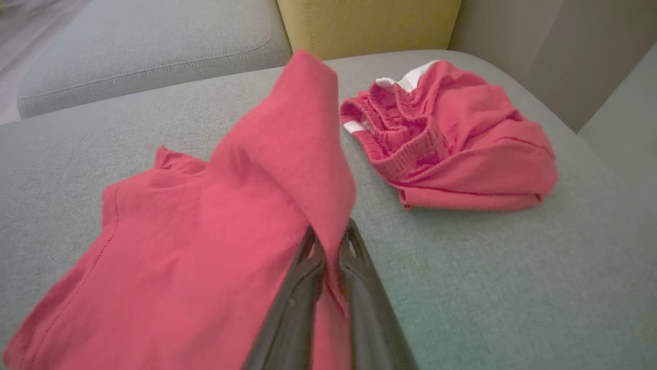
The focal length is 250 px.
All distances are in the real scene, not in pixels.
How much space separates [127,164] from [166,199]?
0.361 feet

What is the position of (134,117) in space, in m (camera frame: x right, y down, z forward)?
(-0.228, -0.103, 0.290)

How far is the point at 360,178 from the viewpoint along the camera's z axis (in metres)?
0.221

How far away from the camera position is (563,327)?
0.156m

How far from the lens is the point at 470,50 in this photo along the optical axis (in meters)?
0.458

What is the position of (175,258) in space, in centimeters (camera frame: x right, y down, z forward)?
(-9.6, 3.3, 15.8)

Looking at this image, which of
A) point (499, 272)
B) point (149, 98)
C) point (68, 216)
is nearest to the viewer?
point (499, 272)

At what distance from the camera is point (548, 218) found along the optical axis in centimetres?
19.9

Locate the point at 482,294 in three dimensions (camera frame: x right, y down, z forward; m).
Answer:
(0.104, 0.060, 0.169)

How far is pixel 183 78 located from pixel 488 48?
55.3 centimetres

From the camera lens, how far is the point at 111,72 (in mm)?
455

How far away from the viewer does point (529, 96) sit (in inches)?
12.41

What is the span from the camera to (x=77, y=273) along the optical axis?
164mm

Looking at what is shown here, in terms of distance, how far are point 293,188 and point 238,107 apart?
0.773 ft

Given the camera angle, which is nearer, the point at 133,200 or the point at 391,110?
the point at 133,200

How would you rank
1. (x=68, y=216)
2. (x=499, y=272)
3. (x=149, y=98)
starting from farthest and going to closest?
(x=149, y=98)
(x=68, y=216)
(x=499, y=272)

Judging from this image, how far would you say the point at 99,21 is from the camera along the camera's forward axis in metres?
0.551

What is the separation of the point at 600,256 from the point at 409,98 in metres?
0.193

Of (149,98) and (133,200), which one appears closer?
(133,200)

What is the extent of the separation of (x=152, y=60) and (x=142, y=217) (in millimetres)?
448

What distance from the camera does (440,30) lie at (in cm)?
46.4
